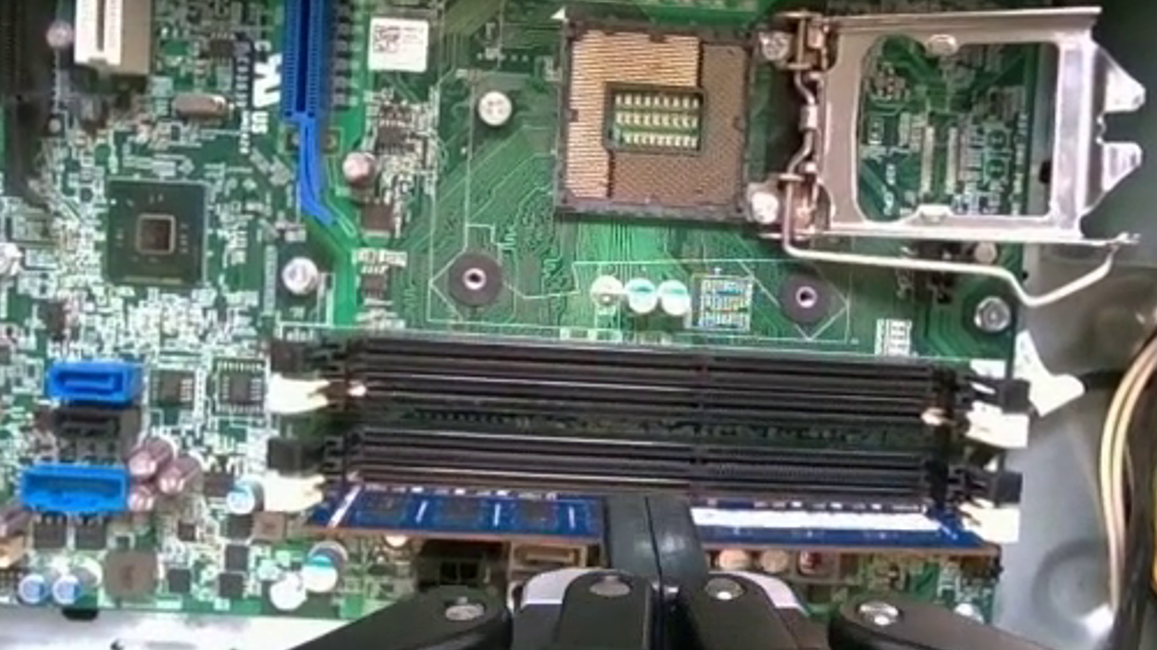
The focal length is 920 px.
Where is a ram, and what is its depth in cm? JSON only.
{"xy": [834, 526], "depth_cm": 18.4}
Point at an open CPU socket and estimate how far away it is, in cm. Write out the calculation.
Location: (639, 121)
Endpoints: (648, 214), (660, 31)
Apparent size = sqrt((660 - 648)^2 + (214 - 31)^2) = 183 px
True size ≈ 4.0 cm
Distance = focal length * true size / apparent size = 920 * 4.0 / 183 = 20.1 cm
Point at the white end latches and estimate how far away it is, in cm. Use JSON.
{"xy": [996, 521], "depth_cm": 19.3}
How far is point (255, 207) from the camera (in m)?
0.203
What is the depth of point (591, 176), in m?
0.203
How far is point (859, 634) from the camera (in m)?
0.108
